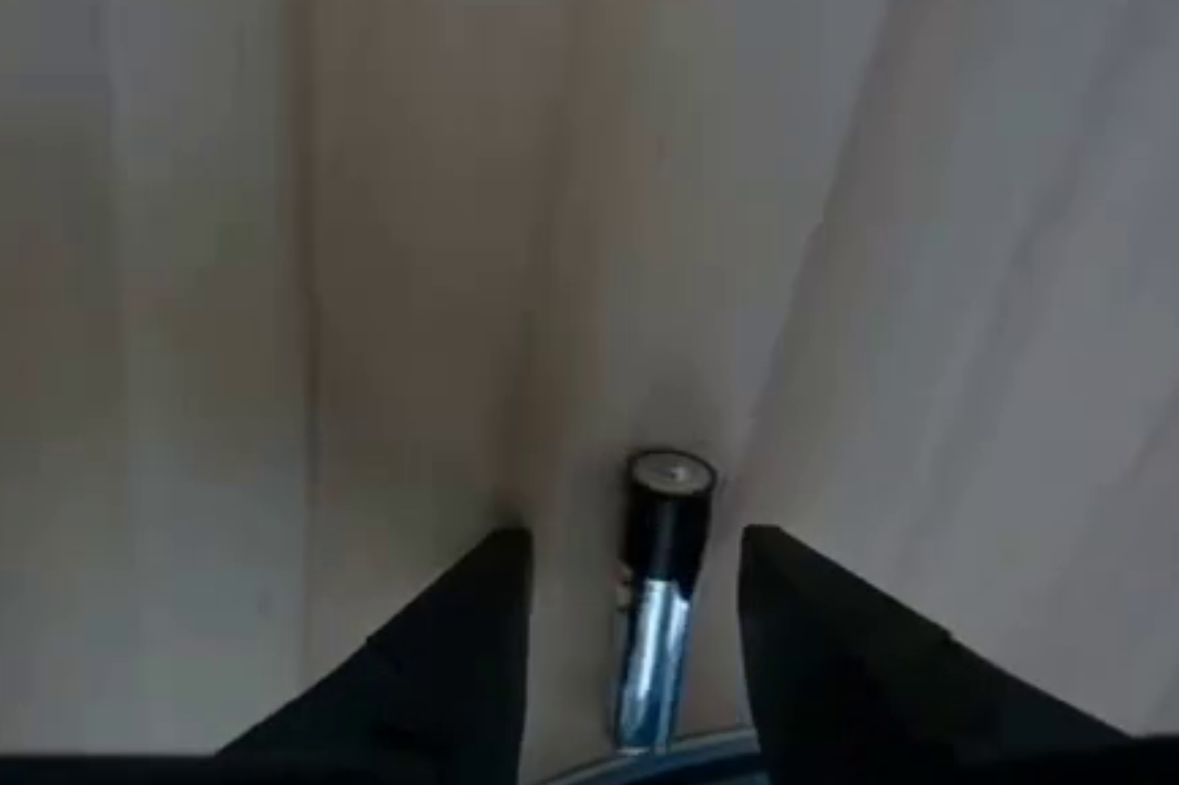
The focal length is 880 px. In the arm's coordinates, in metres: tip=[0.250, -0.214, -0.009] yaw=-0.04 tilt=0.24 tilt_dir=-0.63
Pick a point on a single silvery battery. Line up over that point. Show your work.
Single silvery battery: pixel (656, 596)
Where the gripper would land: (612, 561)
Offset right in the image ≈ 0.005 m
Offset up in the image ≈ -0.003 m
Image right, in the arm's axes = (cos(yaw), sin(yaw)) = (cos(-0.04), sin(-0.04)) = (0.999, -0.040)
Image up, in the arm's axes = (-sin(yaw), cos(yaw)) = (0.040, 0.999)
Move = offset right × image right + offset up × image up = 0.005 × (0.999, -0.040) + (-0.003) × (0.040, 0.999) = (0.005, -0.003) m
New position = tip + move = (0.250, -0.214) + (0.005, -0.003) = (0.255, -0.217) m
Length of the move = √(0.005² + (-0.003)²) = 0.006 m
Lined up before the move (within 0.02 m)? 0.006 < 0.02, so yes
